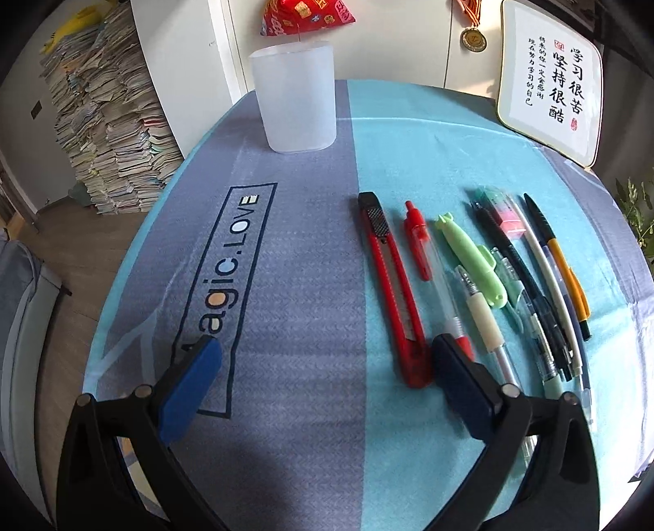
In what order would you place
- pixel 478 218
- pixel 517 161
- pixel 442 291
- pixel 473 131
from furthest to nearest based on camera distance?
pixel 473 131 > pixel 517 161 > pixel 478 218 > pixel 442 291

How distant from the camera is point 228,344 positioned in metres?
0.12

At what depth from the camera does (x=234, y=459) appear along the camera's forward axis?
0.274 ft

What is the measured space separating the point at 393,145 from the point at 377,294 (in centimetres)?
15.3

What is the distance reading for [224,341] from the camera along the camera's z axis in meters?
0.12

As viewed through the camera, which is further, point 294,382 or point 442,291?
point 442,291

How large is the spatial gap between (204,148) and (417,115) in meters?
0.25

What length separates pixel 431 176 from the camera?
18.0 centimetres

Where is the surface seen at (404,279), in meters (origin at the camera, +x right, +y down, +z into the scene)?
(0.041, 0.007, 0.128)

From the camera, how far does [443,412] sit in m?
0.09

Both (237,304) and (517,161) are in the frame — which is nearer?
(237,304)

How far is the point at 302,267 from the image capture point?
0.458ft

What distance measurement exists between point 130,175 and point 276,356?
1192mm

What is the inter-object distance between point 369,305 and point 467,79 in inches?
26.49

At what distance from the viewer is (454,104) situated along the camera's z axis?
27.7cm

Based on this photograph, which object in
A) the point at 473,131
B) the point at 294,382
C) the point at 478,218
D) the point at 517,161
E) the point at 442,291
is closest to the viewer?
the point at 294,382

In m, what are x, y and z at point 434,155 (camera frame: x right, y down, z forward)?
(0.097, -0.099, 0.197)

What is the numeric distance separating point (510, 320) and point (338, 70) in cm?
63.6

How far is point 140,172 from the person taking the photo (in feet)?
2.64

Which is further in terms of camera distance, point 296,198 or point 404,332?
point 296,198

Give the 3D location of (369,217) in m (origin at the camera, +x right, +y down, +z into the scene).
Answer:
(0.026, -0.029, 0.148)

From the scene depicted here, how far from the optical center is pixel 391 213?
159 mm
